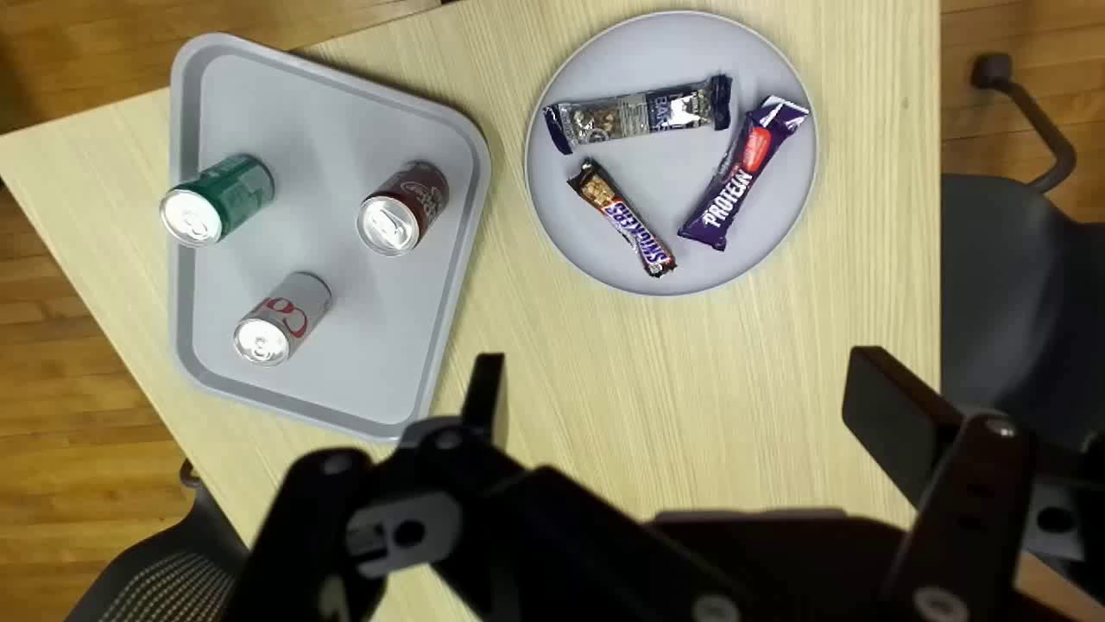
> If a caption for this image read 'the purple Protein bar is on the left, the dark red Dr Pepper can at (420, 198) is on the right', would the caption contain an error?
1: no
2: yes
2
> A crop window is centered on the Nut Bar. To re-center it on the dark red Dr Pepper can at (420, 198), which way should it slide, right or left?
1: right
2: left
2
> If I push the purple Protein bar from its left side, will it move away from the centre or toward the centre of the photo?
1: toward the centre
2: away from the centre
2
> Which would a vertical shutter slit moving right-to-left across the frame expose first, the Nut Bar or the green can at (238, 190)?
1: the Nut Bar
2: the green can
1
> One statement says the green can at (238, 190) is right of the image centre; another says it is left. Which should be rejected, the second or the first?
1: the second
2: the first
2
> One statement says the silver Coke can at (294, 311) is right of the image centre; another says it is left. Which should be accepted, the first or the second?
1: the second
2: the first
1
